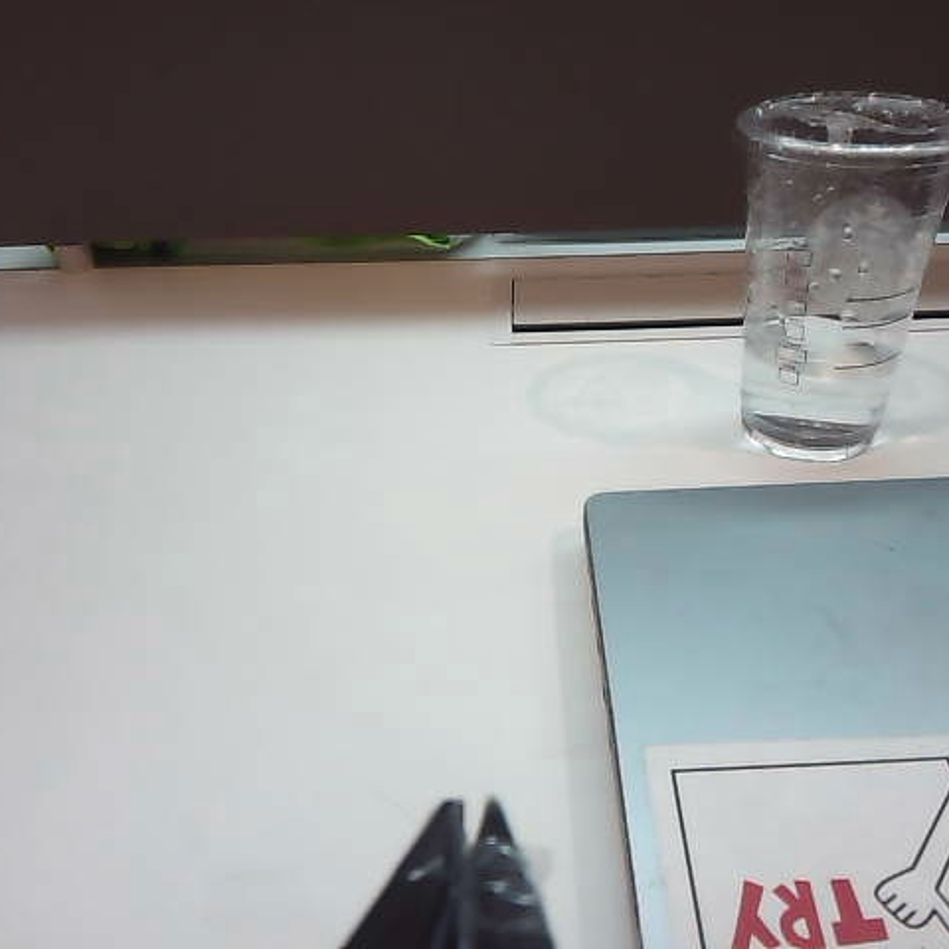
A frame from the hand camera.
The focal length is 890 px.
How far does the hand have to reach forward to get level with the cup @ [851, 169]? Use a full sentence. Only counting the approach direction, the cup is forward of the fingertip plane by 29.5 cm.
What's the horizontal offset of the cup from the tool tip in this view? Use a full sentence. The TCP must translate sideways to align with the cup, by 11.8 cm right.
how far is the cup off the gripper line vertically in the hand cam
Use a full sentence. For the arm to point straight at the cup, its up/down shift in the gripper's own frame is 1.5 cm up.
